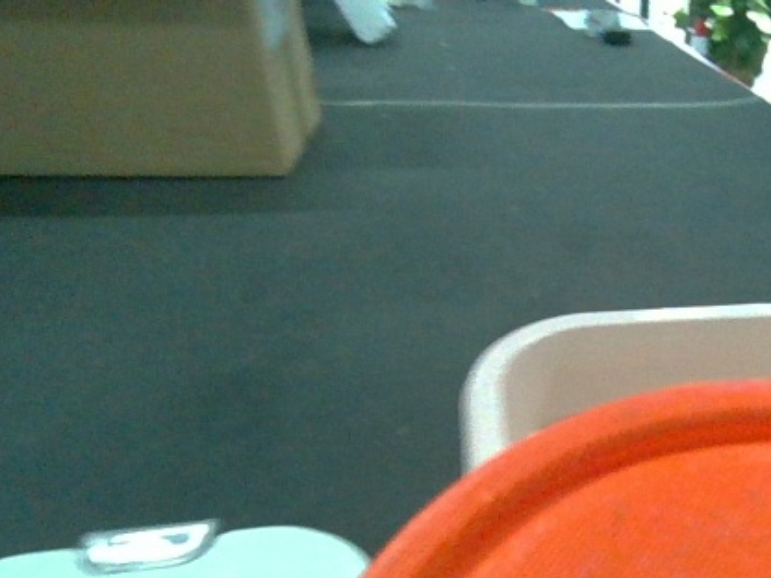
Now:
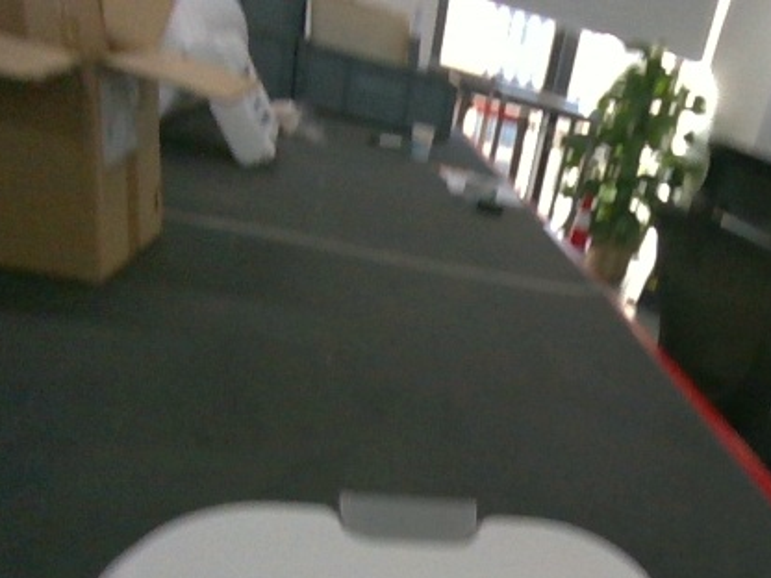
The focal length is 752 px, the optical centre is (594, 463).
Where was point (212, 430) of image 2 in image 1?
[434, 288]
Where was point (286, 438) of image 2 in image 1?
[502, 286]
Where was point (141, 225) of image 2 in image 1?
[306, 112]
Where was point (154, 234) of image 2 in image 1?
[317, 121]
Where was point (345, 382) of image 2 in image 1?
[538, 227]
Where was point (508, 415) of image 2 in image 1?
[706, 235]
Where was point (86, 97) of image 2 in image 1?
out of view
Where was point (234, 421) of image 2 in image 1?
[450, 278]
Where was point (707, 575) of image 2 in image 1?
out of view
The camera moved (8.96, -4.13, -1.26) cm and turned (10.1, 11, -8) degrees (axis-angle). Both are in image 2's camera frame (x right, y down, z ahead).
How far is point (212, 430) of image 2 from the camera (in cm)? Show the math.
Same point in image 1: (434, 288)
Lens distortion: small
Corrected for the turn = (434, 288) rotated by (-10.1, -11, 8) degrees = (300, 386)
Parallax in x = 300 - 212 = 88 px
Pixels from centre = 300 - 594 = -294 px
Depth = (focal length × move right - pixels from centre × move ahead) / parallax = (752 × 8.96 - (-294) × (-1.26)) / 88 = (6737.92 - 370.44) / 88 = 6367.48 / 88 = 72.4 cm
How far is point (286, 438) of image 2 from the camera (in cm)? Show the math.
Same point in image 1: (502, 286)
Lens distortion: small
Corrected for the turn = (502, 286) rotated by (-10.1, -11, 8) degrees = (372, 396)
Parallax in x = 372 - 286 = 86 px
Pixels from centre = 372 - 594 = -222 px
Depth = (focal length × move right - pixels from centre × move ahead) / parallax = (752 × 8.96 - (-222) × (-1.26)) / 86 = (6737.92 - 279.72) / 86 = 6458.2 / 86 = 75.1 cm
